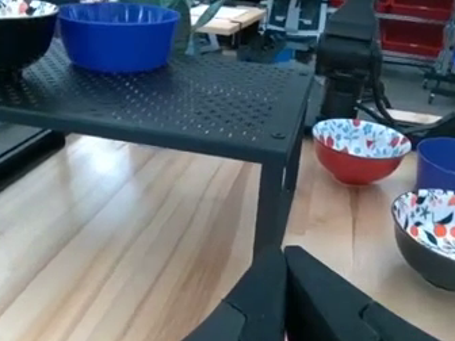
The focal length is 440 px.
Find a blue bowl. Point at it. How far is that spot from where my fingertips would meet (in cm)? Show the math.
Where the fingertips would meet: pixel (286, 270), depth ~ 11.0 cm
Blue bowl: pixel (117, 34), depth ~ 37.2 cm
Forward = object depth - fingertip depth = 37.2 - 11.0 = 26.2 cm
Right of the fingertips ~ -12.0 cm
Down from the fingertips ~ -15.5 cm
Total distance = sqrt(forward**2 + right**2 + down**2) = sqrt(26.2**2 + (-12.0)**2 + (-15.5)**2) = 32.7 cm
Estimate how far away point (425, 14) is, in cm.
372.3
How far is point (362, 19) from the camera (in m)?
0.591
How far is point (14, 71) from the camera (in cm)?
35.2
